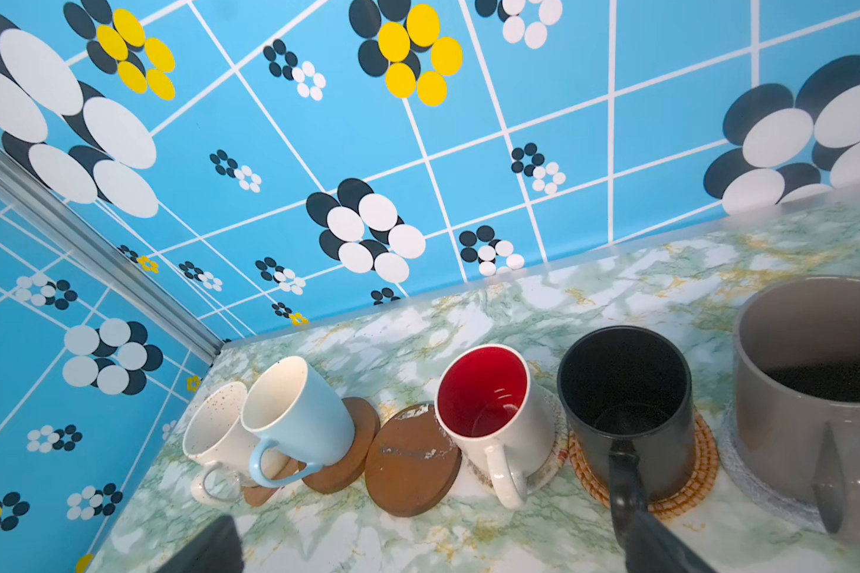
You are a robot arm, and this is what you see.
**Question:** Grasp planning: width of the red-lined white mug located at (491, 411)? Measure in m.
**Answer:** 0.074 m wide.

**Question:** How far do you reckon the brown disc located at (413, 463) is from the bare brown coaster located at (338, 475)? Measure in m.
**Answer:** It's about 0.093 m.

**Question:** Is the rattan coaster located at (672, 507) or is the bare brown coaster located at (338, 475) the farther one from the camera?
**Answer:** The bare brown coaster, by depth.

